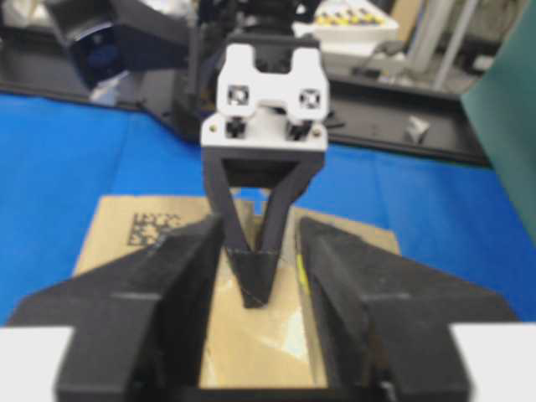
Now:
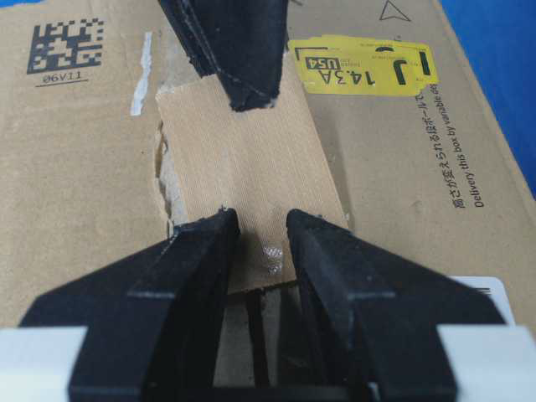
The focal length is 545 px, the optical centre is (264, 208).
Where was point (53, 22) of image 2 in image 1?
[147, 212]
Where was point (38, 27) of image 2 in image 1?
[137, 214]
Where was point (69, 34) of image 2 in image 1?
[157, 223]
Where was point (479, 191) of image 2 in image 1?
hidden
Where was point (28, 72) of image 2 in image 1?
[127, 244]
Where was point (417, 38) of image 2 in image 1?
hidden
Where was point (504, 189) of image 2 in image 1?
hidden
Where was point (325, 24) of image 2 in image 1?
hidden
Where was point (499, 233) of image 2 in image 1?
out of view
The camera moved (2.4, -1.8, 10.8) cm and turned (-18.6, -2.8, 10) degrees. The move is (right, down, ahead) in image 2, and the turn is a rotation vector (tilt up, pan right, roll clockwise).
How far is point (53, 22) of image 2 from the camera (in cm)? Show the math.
Match in image 1: (147, 212)
Lens distortion: small
Corrected for the turn = (147, 212) rotated by (18.6, 2.8, -10) degrees = (157, 50)
Shift in x = 157 - 53 = 104 px
Pixels from centre = 157 - 264 = -107 px
Depth = (focal length * move right - pixels from centre * move ahead) / shift = (545 * 2.4 - (-107) * 10.8) / 104 = (1308 - (-1155.6)) / 104 = 2463.6 / 104 = 23.7 cm
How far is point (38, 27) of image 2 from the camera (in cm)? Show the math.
Match in image 1: (137, 214)
Lens distortion: small
Corrected for the turn = (137, 214) rotated by (18.6, 2.8, -10) degrees = (147, 54)
Shift in x = 147 - 38 = 109 px
Pixels from centre = 147 - 264 = -117 px
Depth = (focal length * move right - pixels from centre * move ahead) / shift = (545 * 2.4 - (-117) * 10.8) / 109 = (1308 - (-1263.6)) / 109 = 2571.6 / 109 = 23.6 cm
